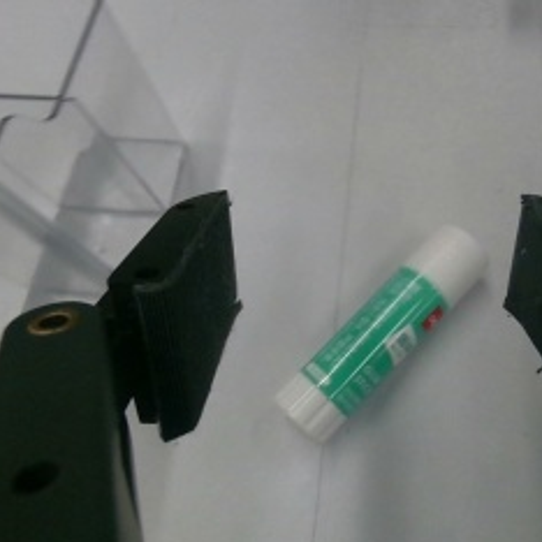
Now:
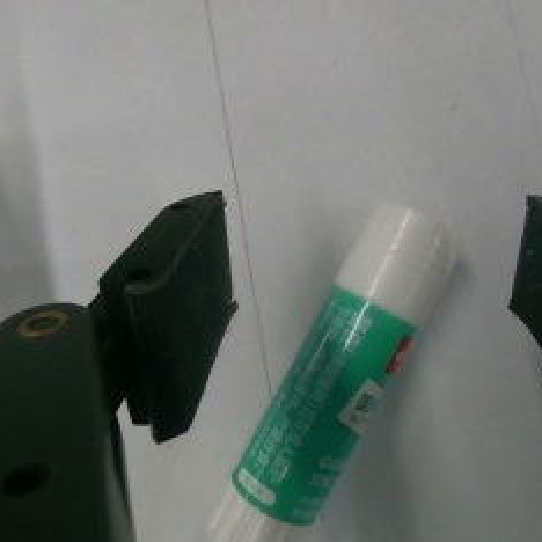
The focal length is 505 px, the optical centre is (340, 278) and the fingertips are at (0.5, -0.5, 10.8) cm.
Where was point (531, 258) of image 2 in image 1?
[525, 256]
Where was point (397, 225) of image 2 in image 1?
[445, 240]
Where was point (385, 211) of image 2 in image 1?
[440, 231]
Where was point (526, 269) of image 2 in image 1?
[521, 268]
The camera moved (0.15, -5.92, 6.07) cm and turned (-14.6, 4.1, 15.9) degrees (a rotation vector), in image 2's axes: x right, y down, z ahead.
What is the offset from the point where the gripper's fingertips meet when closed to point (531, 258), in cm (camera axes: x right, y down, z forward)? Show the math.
In image 1: (525, 256)
Lens distortion: small
Without the rotation = (525, 256) rotated by (14.6, -4.1, -15.9) degrees = (463, 79)
Parallax in y = 79 - 258 = -179 px
Pixels from centre = 79 - 278 = -199 px
Depth = (focal length × move down - pixels from centre × move ahead) / parallax = (505 × (-5.92) - (-199) × 6.07) / (-179) = (-2989.6 - (-1207.93)) / (-179) = -1781.67 / (-179) = 10.0 cm
Right of the camera = (x - centre x) × depth / focal length = (531 - 340) × 10.0 / 505 = 3.8 cm
Down from the camera = (y - centre y) × depth / focal length = (258 - 278) × 10.0 / 505 = -0.4 cm
From the fingertips = (right, down, depth) - fingertips = (3.8, -0.4, 10.0) - (0.5, -0.5, 10.8) = (3.3, 0.1, -0.8) cm
Is that point where the fingertips would close? maybe
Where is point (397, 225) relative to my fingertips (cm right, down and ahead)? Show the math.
In image 1: (445, 240)
Lens distortion: small
Without the rotation = (445, 240) rotated by (14.6, -4.1, -15.9) degrees = (380, 84)
Parallax in y = 84 - 225 = -141 px
Pixels from centre = 84 - 278 = -194 px
Depth = (focal length × move down - pixels from centre × move ahead) / parallax = (505 × (-5.92) - (-194) × 6.07) / (-141) = (-2989.6 - (-1177.58)) / (-141) = -1812.02 / (-141) = 12.9 cm
Right of the camera = (x - centre x) × depth / focal length = (397 - 340) × 12.9 / 505 = 1.5 cm
Down from the camera = (y - centre y) × depth / focal length = (225 - 278) × 12.9 / 505 = -1.4 cm
From the fingertips = (right, down, depth) - fingertips = (1.5, -1.4, 12.9) - (0.5, -0.5, 10.8) = (1.0, -0.9, 2.1) cm
Is that point where the fingertips would close? no
